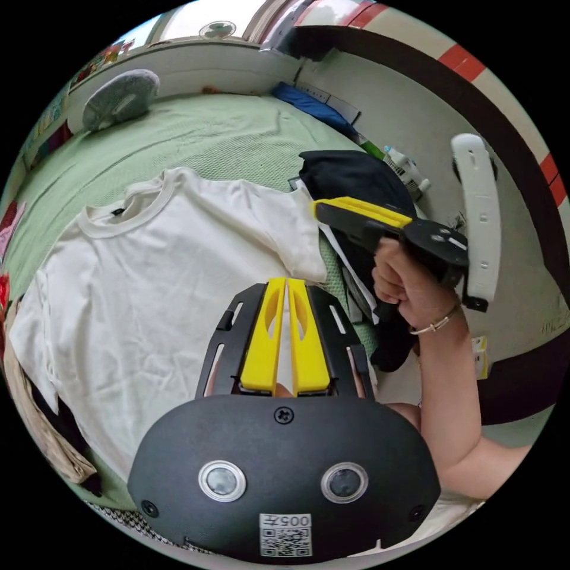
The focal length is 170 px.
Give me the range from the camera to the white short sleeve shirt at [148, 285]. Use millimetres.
216
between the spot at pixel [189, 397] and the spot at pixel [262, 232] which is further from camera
spot at pixel [262, 232]
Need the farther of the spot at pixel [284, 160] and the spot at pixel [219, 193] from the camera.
spot at pixel [284, 160]
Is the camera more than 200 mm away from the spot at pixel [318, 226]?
Yes
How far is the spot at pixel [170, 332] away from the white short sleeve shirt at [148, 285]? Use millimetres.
87
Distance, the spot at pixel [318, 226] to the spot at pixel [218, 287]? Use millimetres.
240
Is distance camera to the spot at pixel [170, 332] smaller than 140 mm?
No
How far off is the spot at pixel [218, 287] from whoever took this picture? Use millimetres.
256
